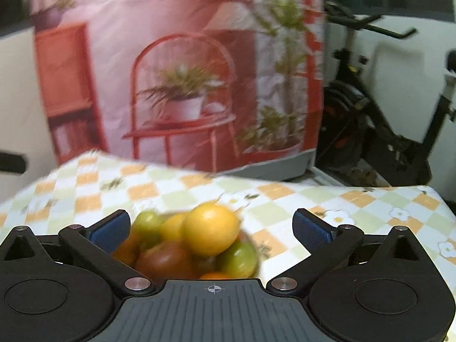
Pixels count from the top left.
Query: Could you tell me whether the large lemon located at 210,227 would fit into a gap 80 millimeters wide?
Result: Yes.
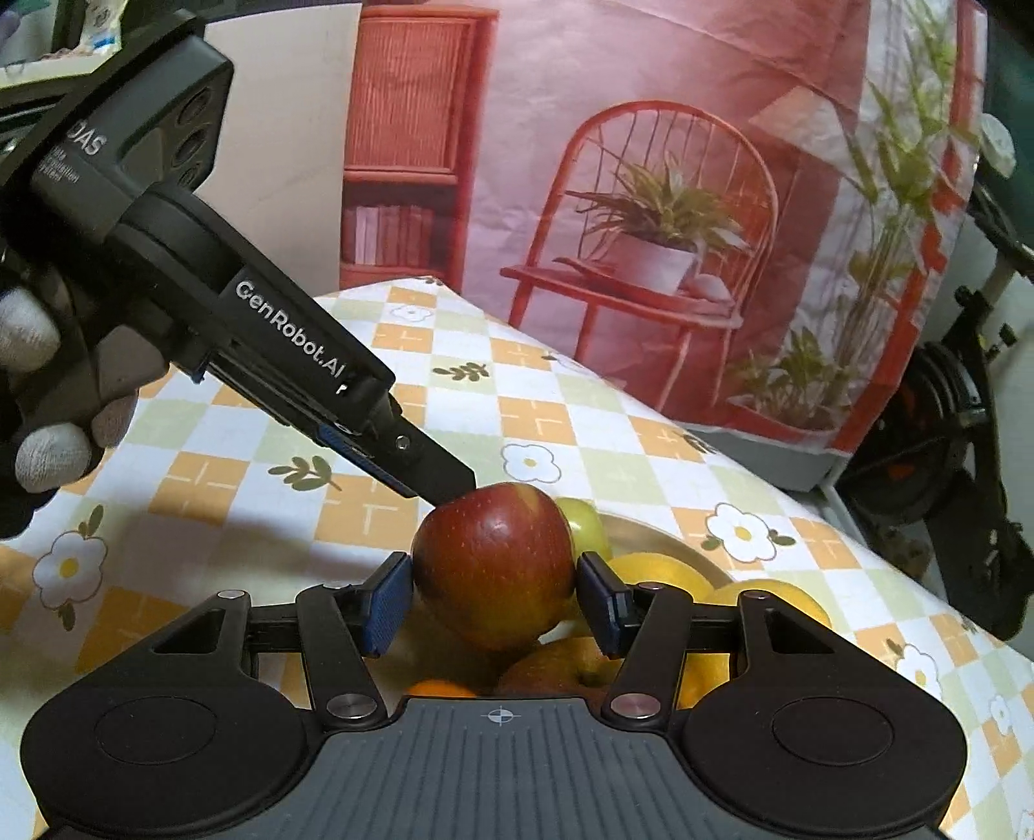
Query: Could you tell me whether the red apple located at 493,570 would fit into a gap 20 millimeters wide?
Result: No.
